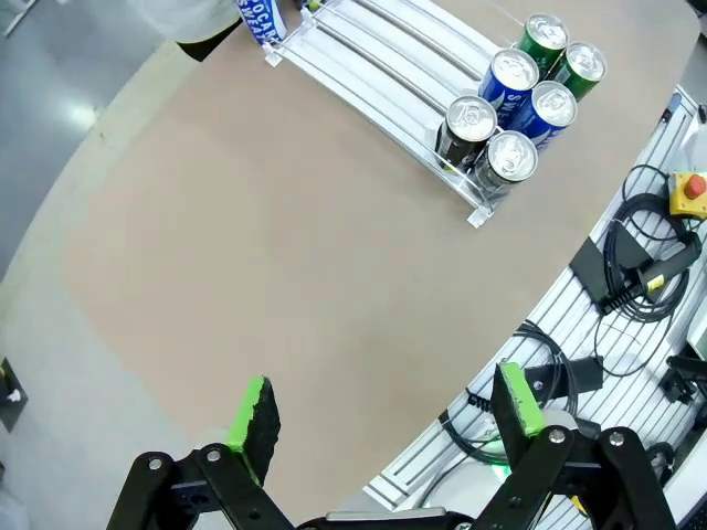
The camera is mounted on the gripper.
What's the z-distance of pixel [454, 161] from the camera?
About 16.9 inches.
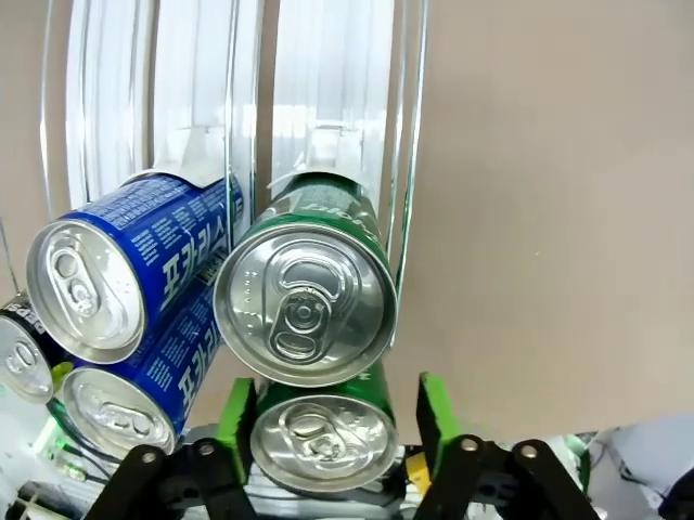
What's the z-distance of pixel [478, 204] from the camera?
About 9.4 inches.
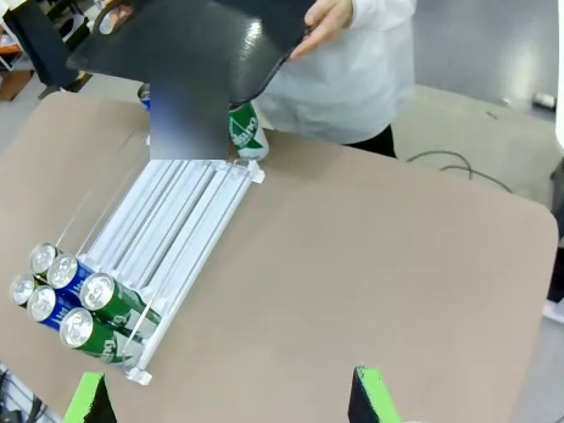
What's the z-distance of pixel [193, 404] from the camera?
About 21.8 inches.
